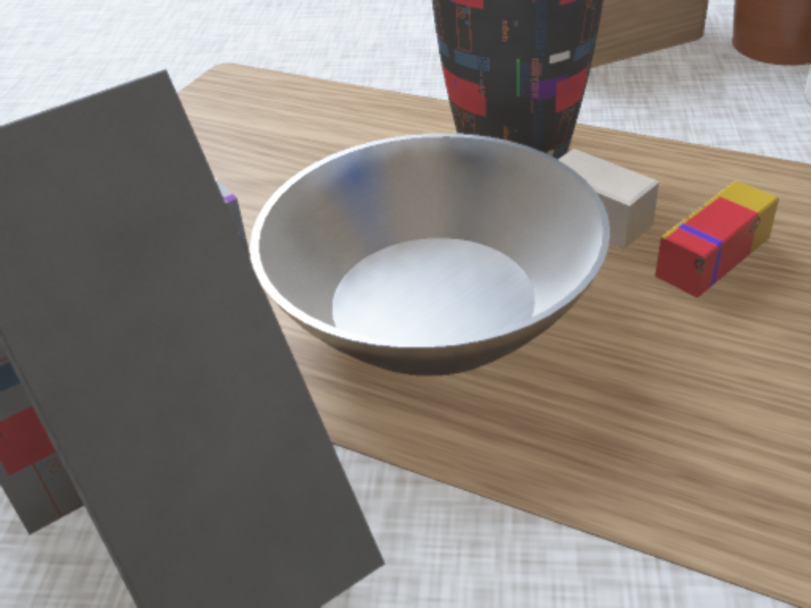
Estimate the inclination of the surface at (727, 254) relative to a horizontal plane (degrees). 90
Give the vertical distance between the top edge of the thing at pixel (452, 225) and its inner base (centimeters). 4
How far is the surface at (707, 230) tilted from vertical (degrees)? 90
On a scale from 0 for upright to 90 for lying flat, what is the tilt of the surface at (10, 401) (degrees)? 0
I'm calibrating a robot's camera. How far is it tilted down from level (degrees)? 41
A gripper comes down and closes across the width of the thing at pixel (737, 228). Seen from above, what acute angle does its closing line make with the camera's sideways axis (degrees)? 50
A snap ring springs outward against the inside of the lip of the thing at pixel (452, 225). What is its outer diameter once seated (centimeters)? 13
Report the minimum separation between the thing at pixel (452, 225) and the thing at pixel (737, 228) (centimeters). 3
